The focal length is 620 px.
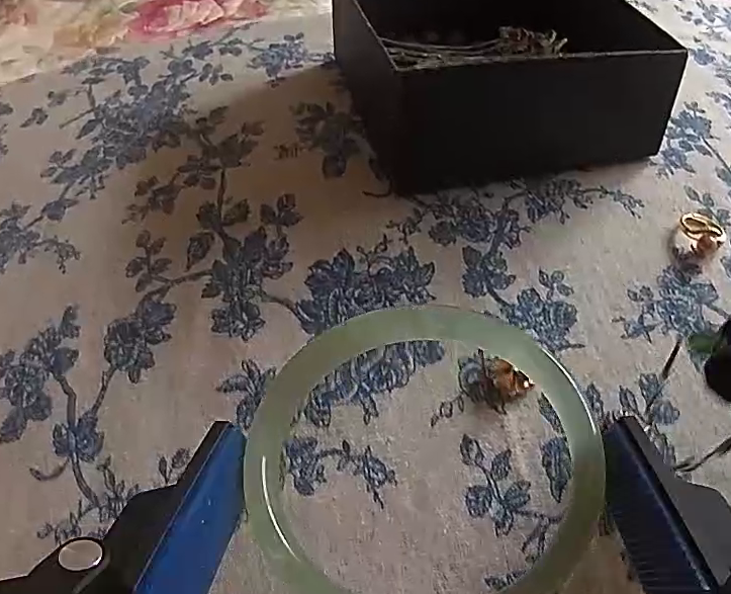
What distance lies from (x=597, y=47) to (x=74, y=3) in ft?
3.995

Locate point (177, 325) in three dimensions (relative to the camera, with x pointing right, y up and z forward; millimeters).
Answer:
(-64, -10, 206)

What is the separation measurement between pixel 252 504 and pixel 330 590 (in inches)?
0.91

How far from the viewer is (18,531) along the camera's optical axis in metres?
0.155

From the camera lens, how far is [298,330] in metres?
0.203

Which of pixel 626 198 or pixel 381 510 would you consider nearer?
pixel 381 510

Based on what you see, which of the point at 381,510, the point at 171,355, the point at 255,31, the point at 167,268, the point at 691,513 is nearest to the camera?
the point at 691,513

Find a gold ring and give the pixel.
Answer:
(699, 230)

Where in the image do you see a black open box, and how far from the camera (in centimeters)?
(510,88), 21.6 centimeters

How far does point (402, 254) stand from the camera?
0.224 meters

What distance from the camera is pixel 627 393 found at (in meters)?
0.182

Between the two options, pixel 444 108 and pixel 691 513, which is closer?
pixel 691 513

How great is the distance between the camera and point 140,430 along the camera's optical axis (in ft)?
0.588

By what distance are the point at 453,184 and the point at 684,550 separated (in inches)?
7.49

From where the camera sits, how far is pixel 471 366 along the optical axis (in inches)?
7.56

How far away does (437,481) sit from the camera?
16.7cm

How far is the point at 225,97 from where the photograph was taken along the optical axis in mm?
303

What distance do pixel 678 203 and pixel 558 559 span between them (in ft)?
0.613

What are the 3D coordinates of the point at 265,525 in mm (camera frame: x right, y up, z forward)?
(-20, -45, 116)
